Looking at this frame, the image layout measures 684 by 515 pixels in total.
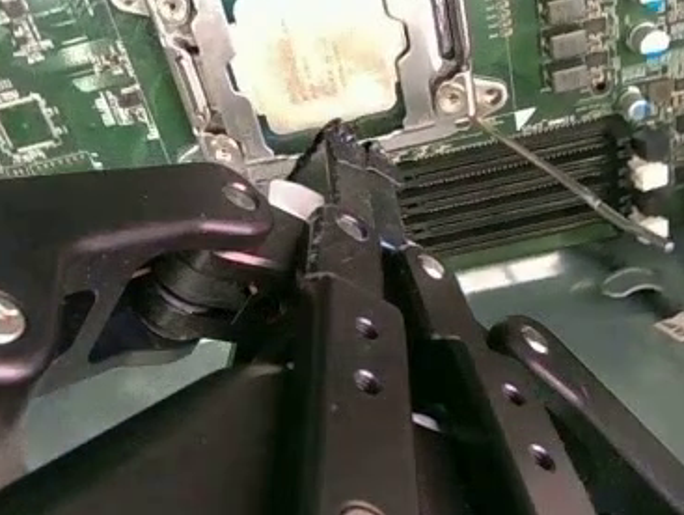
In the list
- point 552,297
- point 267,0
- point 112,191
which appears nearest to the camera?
point 112,191

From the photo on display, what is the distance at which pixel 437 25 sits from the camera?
202mm

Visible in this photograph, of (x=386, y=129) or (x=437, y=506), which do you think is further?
(x=386, y=129)

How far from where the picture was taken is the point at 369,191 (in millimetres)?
142

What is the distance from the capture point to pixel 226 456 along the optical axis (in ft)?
0.239

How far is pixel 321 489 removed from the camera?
0.065 meters

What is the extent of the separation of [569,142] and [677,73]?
0.036 metres

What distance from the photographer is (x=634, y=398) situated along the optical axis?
8.29 inches

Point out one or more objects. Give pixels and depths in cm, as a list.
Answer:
- cpu (315, 51): 20.2 cm

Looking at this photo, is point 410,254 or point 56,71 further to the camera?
point 56,71

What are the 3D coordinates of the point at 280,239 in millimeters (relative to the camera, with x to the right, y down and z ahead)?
(-10, -3, 119)

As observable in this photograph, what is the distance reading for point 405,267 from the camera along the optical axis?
12.4 cm

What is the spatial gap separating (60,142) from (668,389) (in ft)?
0.626

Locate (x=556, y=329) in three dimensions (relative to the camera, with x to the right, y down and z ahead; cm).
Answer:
(6.7, 2.2, 23.8)

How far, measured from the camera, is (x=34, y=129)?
0.220 m

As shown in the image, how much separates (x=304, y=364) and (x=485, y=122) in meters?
0.156

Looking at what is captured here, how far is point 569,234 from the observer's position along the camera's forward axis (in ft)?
0.830

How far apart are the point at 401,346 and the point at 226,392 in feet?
0.080
